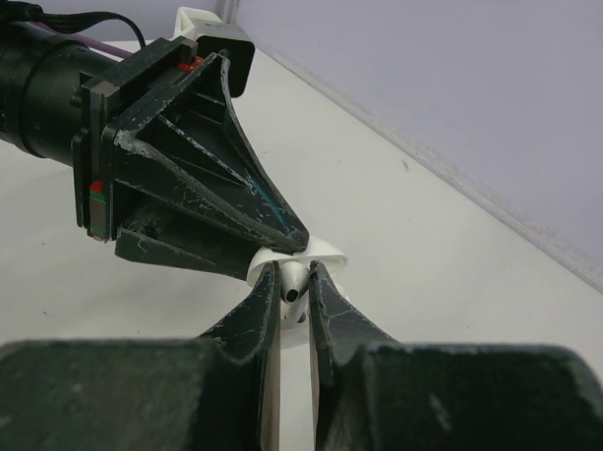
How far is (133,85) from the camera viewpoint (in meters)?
0.156

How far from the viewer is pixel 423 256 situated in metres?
0.463

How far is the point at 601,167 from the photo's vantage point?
0.481 metres

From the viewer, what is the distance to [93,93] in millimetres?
136

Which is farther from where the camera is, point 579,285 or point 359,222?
point 579,285

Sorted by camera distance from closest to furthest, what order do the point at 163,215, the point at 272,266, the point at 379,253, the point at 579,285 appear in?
the point at 272,266 → the point at 163,215 → the point at 379,253 → the point at 579,285

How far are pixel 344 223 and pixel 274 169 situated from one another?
4.54 inches

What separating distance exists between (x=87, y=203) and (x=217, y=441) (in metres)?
0.156

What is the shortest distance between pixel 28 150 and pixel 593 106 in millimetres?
573

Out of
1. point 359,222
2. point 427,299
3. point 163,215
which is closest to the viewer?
point 163,215

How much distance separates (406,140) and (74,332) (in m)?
0.546

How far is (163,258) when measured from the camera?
17.3cm

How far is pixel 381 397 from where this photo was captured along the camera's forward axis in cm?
3.1

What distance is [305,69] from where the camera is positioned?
720 mm

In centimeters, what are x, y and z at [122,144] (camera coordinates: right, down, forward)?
(-6.4, -2.9, 13.8)

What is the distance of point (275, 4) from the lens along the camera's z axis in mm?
708

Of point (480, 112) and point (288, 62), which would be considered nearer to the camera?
point (480, 112)

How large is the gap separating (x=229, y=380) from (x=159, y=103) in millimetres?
146

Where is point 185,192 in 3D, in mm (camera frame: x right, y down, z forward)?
(-45, -13, 147)

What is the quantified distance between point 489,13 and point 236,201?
51.0 cm

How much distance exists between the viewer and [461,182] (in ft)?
1.982

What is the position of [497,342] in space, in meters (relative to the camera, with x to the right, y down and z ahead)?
(0.206, 0.123, 0.400)

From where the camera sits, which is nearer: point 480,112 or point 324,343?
point 324,343
